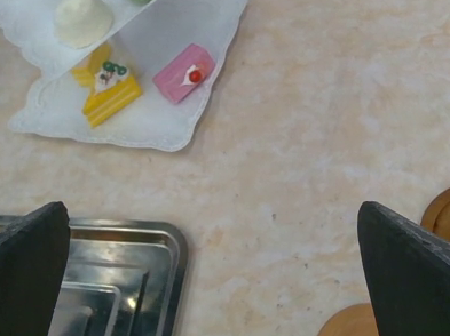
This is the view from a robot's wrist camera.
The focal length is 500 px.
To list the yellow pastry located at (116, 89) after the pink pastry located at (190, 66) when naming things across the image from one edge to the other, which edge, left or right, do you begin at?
right

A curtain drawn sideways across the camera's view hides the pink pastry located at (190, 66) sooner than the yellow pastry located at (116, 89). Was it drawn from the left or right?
right

